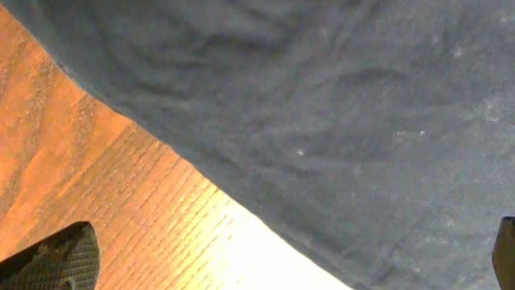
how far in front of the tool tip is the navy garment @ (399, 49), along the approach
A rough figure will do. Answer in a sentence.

In the gripper's forward direction, the gap from the tips to the navy garment measures 10cm.

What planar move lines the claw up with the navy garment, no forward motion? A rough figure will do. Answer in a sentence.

Lining up the fingers on the navy garment means moving them 5cm to the right and 2cm up.

